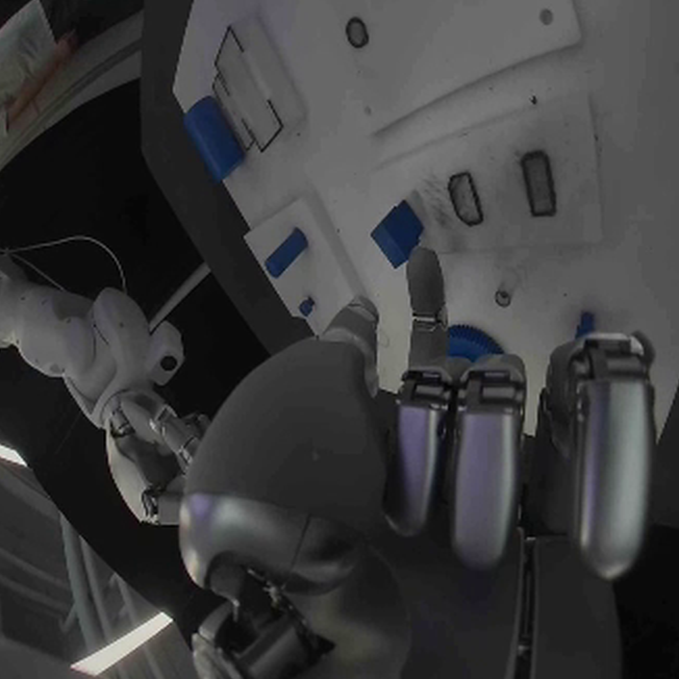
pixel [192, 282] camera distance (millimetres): 1457
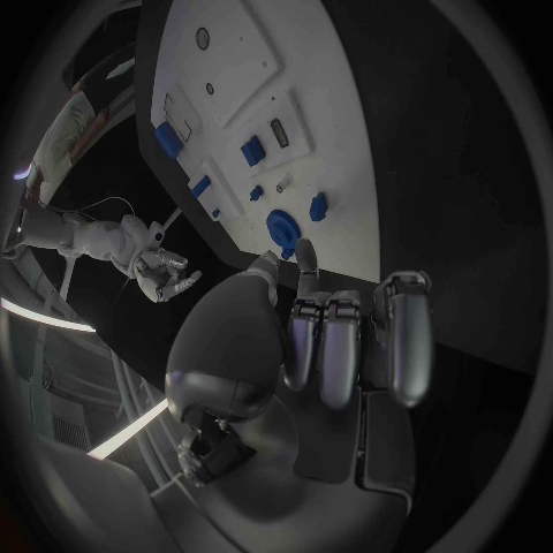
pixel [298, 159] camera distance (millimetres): 150
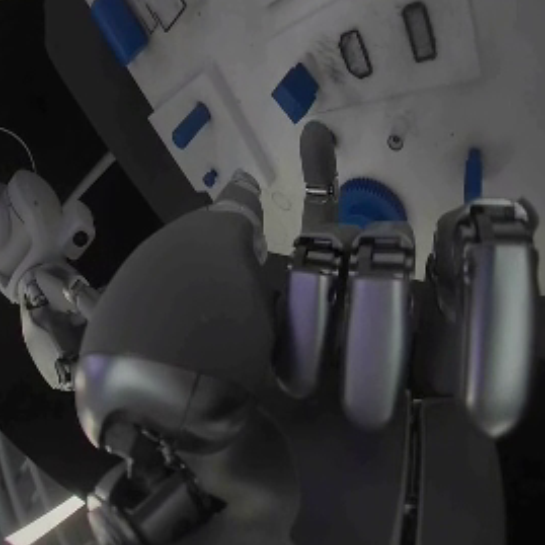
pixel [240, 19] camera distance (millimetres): 155
